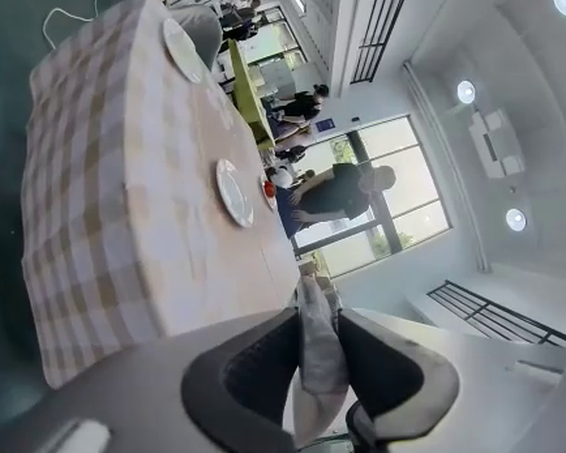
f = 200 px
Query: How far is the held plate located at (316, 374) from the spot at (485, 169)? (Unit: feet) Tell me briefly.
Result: Just about 17ft.
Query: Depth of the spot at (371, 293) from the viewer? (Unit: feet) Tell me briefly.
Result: Around 14ft.
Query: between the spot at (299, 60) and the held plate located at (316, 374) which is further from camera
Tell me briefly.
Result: Looks like the spot at (299, 60).
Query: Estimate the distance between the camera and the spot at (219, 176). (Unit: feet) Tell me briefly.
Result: Estimated at 1ft.
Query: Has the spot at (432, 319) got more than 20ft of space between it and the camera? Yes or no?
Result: no
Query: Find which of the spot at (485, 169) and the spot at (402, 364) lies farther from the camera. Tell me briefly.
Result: My answer is the spot at (485, 169).
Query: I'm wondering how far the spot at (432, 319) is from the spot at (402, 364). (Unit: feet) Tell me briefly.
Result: Close to 15ft.
